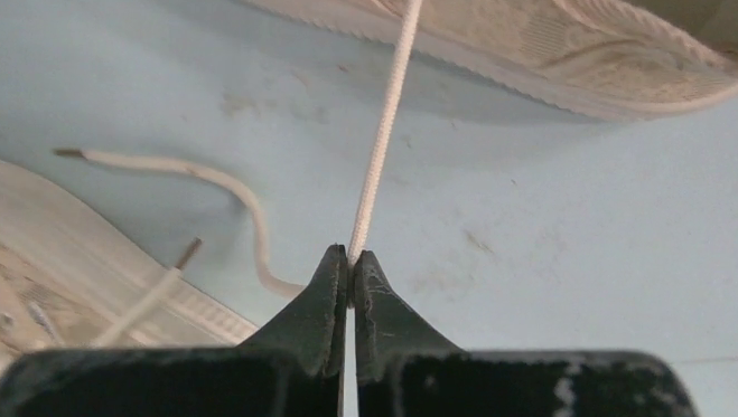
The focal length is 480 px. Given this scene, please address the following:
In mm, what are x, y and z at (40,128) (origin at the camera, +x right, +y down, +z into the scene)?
(-161, -40, 230)

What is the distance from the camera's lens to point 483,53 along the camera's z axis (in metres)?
0.162

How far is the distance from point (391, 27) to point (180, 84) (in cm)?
9.9

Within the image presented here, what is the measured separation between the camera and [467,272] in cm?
21.4

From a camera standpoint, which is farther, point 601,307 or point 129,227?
point 129,227

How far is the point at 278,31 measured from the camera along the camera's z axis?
0.649ft

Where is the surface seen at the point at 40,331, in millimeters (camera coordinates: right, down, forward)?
(-130, 49, 188)

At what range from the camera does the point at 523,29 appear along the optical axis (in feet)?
0.476

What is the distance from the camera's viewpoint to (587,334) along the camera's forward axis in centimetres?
21.2

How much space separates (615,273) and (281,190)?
0.148 meters

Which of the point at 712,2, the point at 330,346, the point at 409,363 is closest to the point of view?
the point at 409,363

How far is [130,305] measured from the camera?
0.207 m

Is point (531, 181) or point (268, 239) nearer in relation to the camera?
point (531, 181)

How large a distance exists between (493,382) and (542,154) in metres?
0.176

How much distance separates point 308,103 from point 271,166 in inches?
1.31

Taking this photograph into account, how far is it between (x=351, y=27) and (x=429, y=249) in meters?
0.099

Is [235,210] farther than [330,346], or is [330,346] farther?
[235,210]

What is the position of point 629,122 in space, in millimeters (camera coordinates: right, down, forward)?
(100, -33, 185)

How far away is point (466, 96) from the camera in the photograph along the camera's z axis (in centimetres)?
19.3

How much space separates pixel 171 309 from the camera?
220 mm

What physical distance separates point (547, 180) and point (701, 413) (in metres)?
0.127

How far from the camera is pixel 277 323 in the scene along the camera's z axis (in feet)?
0.289

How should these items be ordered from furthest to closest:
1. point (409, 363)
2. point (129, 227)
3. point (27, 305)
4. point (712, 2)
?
point (129, 227) > point (27, 305) > point (712, 2) > point (409, 363)
